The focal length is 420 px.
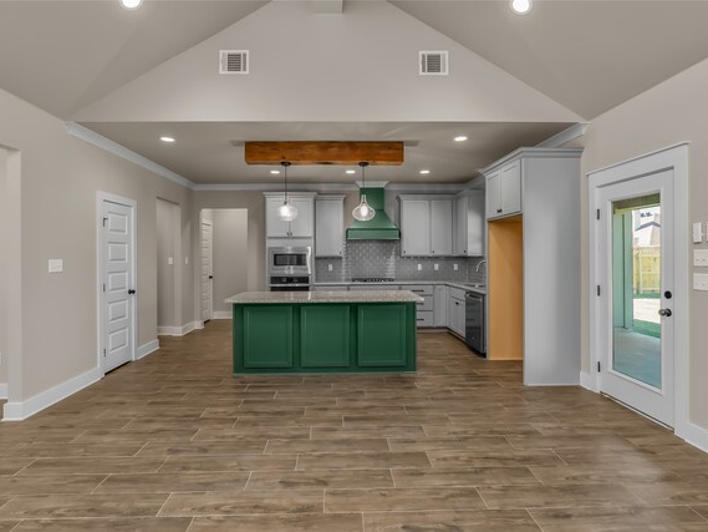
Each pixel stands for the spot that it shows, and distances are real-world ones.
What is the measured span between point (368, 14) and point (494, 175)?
7.72 feet

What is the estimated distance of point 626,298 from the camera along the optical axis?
3.89m

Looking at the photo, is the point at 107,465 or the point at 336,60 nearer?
the point at 107,465

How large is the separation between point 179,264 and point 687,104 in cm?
692

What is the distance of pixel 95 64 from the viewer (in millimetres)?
3579

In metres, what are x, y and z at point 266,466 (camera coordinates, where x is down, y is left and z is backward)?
(1.28, 0.56, -2.69)

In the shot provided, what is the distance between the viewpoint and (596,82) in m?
3.71

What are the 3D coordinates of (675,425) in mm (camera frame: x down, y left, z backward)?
(1199, -2414, -3237)

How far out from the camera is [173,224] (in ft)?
23.8

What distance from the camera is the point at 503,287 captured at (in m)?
5.52

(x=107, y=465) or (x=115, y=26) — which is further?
(x=115, y=26)

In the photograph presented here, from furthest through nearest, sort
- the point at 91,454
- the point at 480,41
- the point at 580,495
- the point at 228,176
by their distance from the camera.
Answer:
the point at 228,176
the point at 480,41
the point at 91,454
the point at 580,495

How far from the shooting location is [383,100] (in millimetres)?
4121

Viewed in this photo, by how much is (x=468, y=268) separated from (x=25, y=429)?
684cm

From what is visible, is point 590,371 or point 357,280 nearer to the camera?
point 590,371

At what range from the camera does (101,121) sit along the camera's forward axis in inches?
160

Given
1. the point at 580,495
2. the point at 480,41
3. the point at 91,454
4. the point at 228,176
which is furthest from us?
the point at 228,176

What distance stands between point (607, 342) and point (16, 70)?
5.61 m

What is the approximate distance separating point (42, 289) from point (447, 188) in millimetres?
6382

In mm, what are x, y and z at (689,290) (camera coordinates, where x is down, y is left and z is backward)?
(179, -2415, -3097)

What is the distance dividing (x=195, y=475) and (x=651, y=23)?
13.8ft

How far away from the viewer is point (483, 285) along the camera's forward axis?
259 inches

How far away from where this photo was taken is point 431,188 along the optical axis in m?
7.90
